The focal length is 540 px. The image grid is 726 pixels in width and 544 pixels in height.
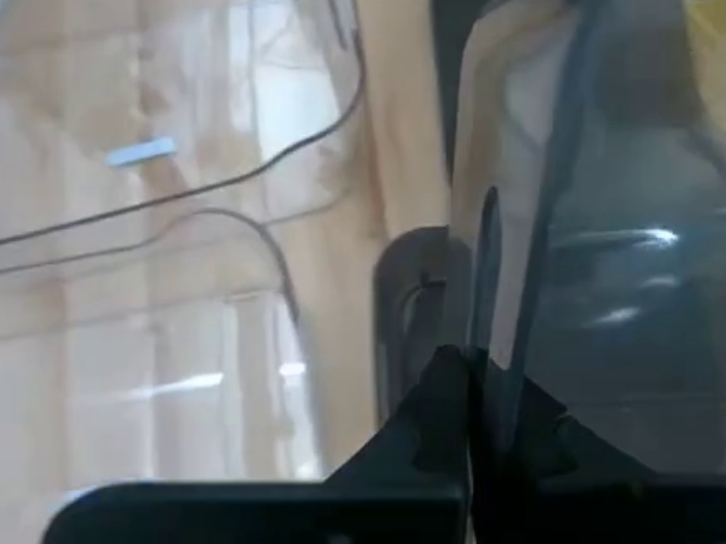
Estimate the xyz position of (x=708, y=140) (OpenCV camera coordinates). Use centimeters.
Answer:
(19.5, -7.4, 28.5)

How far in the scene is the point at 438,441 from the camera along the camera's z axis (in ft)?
0.22

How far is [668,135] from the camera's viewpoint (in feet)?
0.94

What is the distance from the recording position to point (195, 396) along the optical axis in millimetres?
300

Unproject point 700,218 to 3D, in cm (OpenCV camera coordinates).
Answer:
(18.6, -2.9, 27.9)

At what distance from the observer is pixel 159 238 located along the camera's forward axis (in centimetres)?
32.1

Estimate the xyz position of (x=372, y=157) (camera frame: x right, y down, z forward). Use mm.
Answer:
(6, -69, 324)

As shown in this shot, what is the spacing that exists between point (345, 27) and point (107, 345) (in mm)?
235

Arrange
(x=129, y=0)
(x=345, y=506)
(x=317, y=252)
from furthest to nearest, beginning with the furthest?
(x=129, y=0)
(x=317, y=252)
(x=345, y=506)

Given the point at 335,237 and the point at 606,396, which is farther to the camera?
the point at 335,237

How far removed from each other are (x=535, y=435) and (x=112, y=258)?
30.2 centimetres

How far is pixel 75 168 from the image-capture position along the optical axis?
0.33m

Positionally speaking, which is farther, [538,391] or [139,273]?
[139,273]

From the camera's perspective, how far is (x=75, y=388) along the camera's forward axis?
306 millimetres

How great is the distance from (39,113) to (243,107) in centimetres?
12.2

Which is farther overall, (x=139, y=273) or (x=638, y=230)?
(x=139, y=273)

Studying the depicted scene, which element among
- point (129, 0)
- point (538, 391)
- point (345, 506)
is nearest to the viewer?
point (345, 506)

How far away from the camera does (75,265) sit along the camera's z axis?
32.1 centimetres

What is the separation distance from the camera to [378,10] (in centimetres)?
34.2

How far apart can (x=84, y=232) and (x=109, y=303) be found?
0.150ft

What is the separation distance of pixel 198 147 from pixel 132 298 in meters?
0.10

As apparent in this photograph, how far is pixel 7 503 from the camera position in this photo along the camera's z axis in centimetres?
29.5
